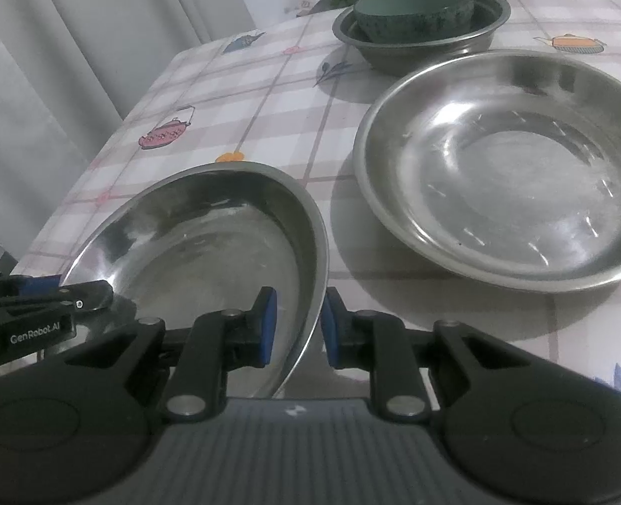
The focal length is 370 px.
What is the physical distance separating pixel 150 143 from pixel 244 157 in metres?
0.156

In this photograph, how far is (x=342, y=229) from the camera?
22.2cm

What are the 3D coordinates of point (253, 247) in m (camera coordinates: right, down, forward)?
(-0.032, -0.003, 0.205)

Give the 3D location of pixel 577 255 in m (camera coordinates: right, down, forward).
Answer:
(0.139, 0.006, 0.159)

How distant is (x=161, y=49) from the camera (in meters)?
1.419

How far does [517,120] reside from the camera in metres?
0.226

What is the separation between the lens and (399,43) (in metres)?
0.270

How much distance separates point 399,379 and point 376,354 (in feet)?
0.038

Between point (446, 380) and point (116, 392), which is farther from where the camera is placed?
point (446, 380)

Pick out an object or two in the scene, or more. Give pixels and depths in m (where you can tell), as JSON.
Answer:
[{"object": "green bowl", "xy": [413, 11]}, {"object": "steel basin", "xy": [421, 48], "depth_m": 0.244}]

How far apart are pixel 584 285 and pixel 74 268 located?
0.276 metres

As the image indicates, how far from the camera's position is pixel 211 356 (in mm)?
76

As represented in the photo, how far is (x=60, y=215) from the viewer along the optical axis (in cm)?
36.2

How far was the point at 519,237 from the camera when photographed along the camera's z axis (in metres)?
0.177

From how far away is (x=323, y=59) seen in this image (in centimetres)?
36.9

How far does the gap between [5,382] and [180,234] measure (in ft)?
0.610

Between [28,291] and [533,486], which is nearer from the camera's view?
[533,486]

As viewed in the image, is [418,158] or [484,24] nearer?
[418,158]
